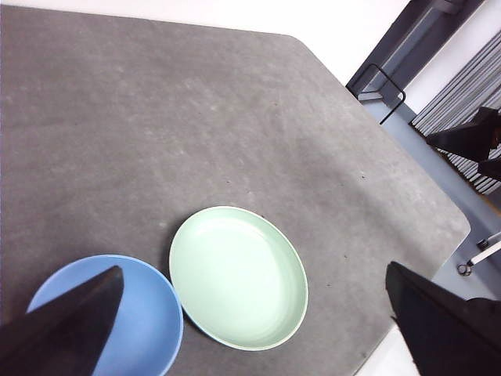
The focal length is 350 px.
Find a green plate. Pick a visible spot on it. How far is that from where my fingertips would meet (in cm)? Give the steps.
Where the fingertips would meet: at (259, 273), depth ≈ 12.3 cm
Green plate: at (239, 277), depth ≈ 48.3 cm
Forward = object depth - fingertip depth = 48.3 - 12.3 = 36.0 cm
Right of the fingertips ≈ -2.4 cm
Down from the fingertips ≈ 9.2 cm
Total distance = √(forward² + right² + down²) = √(36.0² + (-2.4)² + 9.2²) = 37.2 cm
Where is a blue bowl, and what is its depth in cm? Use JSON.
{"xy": [143, 344], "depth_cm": 36.4}
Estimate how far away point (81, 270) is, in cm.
34.9
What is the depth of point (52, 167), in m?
0.454
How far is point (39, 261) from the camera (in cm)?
37.9
